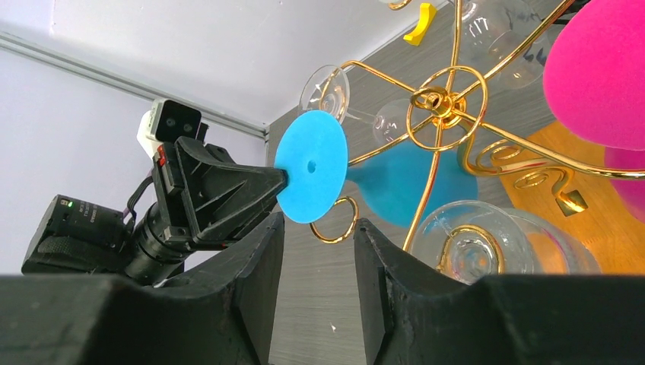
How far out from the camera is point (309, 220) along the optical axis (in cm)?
21.0

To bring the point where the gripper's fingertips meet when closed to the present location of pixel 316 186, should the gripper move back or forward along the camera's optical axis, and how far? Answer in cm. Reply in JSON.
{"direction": "forward", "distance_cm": 6.2}

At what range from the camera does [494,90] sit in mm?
520

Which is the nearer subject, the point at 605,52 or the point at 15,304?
the point at 15,304

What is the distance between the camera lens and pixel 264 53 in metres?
0.80

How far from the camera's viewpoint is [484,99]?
18.2cm

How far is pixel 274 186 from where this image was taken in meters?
0.23

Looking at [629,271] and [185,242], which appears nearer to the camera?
[185,242]

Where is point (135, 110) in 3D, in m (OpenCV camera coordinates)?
(-0.525, -0.202, 0.908)

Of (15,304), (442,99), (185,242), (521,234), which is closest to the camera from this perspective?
(15,304)

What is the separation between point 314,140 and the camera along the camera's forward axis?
21.5cm

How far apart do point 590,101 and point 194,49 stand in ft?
2.75

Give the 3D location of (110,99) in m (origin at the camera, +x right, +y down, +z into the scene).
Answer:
(-0.571, -0.223, 0.871)

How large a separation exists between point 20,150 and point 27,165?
35mm

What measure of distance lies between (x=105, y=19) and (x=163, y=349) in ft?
2.90

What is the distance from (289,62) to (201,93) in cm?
30.2

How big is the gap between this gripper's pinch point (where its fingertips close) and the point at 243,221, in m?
0.12

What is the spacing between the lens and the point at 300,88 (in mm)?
932

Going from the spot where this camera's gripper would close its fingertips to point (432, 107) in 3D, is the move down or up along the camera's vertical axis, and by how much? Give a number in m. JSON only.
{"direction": "up", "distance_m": 0.064}

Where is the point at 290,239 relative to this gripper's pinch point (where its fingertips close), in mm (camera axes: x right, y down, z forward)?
(-87, 130, 717)

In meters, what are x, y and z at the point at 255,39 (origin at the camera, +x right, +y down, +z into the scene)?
(-0.161, -0.334, 0.759)

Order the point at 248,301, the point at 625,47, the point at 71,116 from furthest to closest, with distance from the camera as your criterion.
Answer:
the point at 71,116, the point at 625,47, the point at 248,301

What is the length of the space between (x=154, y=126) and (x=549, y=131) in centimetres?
47.1

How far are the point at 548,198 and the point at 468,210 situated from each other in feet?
1.02

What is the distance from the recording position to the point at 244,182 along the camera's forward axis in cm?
25.2

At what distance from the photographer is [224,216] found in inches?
10.07

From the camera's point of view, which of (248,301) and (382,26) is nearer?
(248,301)
